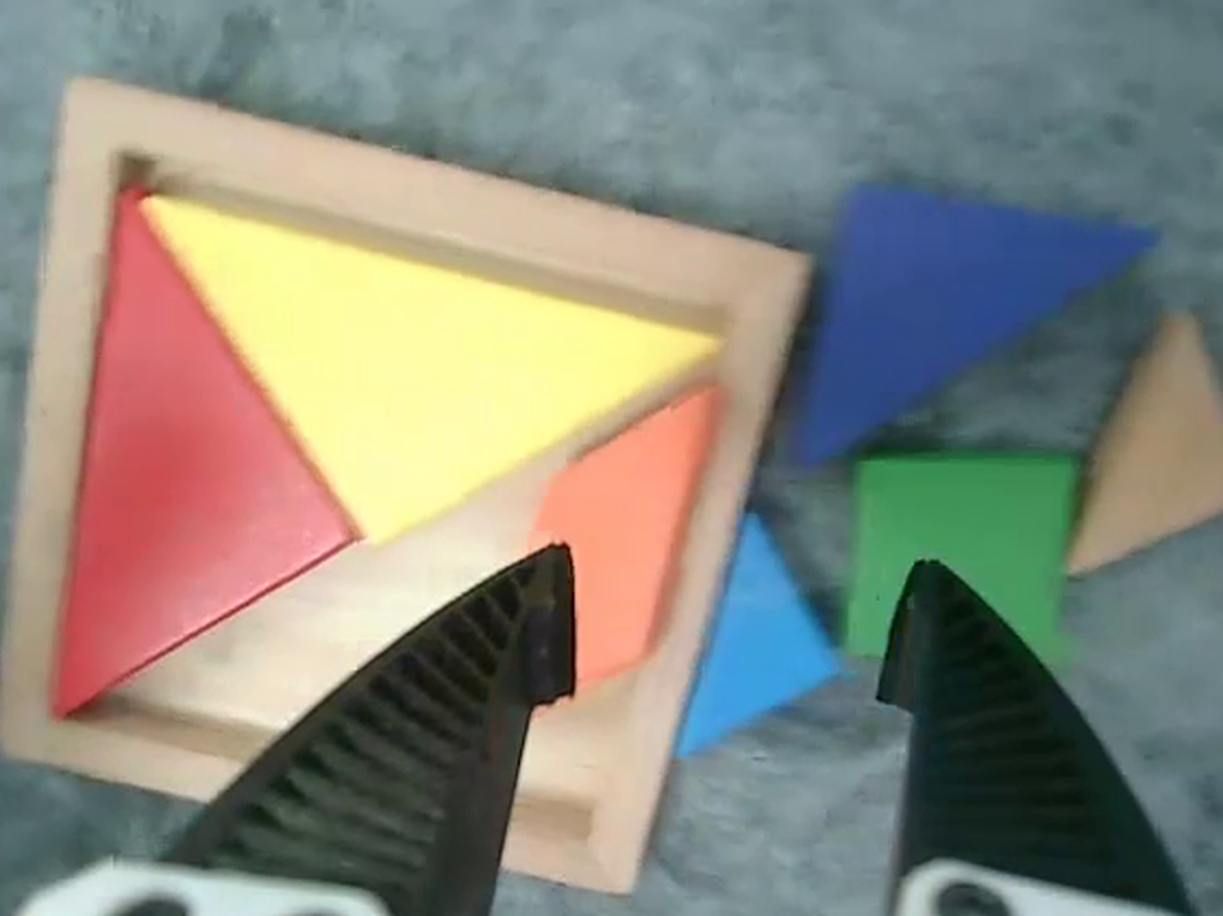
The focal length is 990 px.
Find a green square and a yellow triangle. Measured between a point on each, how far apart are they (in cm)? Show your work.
Green square: at (991, 514), depth ≈ 16.8 cm
Yellow triangle: at (421, 377), depth ≈ 16.9 cm
Offset across the image ≈ 10.0 cm
Depth offset = 16.9 - 16.8 = 0.1 cm
Total distance = √(offset across the image² + depth offset²) = √(10.0² + 0.1²) = 10.0 cm
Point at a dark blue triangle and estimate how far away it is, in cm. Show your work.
Position in the image: (936, 279)
Opposite edges: (869, 186), (981, 355)
Apparent span = √((981 - 869)² + (355 - 186)²) = 203 px
Physical span ≈ 3.4 cm
Depth = focal length · physical span / apparent span = 990 · 3.4 / 203 = 16.6 cm
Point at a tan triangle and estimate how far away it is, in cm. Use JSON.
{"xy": [1169, 464], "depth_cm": 16.5}
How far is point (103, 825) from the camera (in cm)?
20.9
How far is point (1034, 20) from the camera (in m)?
0.161
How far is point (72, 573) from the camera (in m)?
0.183
